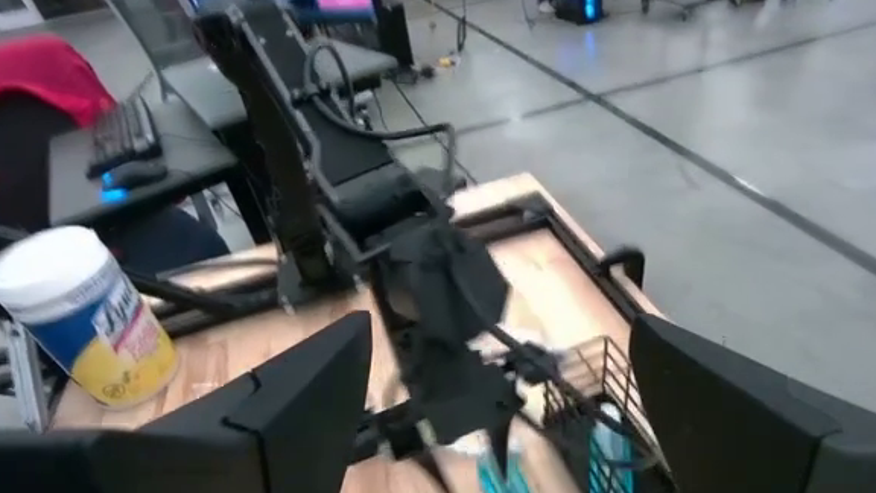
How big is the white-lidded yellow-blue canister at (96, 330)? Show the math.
True size: about 23.2 cm
Edges: (23, 239), (150, 397)
Size in pixels = sqrt((150 - 23)^2 + (397 - 239)^2) = 203 px
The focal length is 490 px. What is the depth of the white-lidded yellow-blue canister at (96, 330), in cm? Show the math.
Depth = focal length * true size / size in pixels = 490 * 23.2 / 203 = 56.0 cm
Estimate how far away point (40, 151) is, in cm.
136.4
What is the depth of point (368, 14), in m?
0.953
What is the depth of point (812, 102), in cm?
288.7
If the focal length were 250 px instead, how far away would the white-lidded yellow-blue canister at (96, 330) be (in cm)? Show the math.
Depth = focal length * true size / size in pixels = 250 * 23.2 / 203 = 28.6 cm
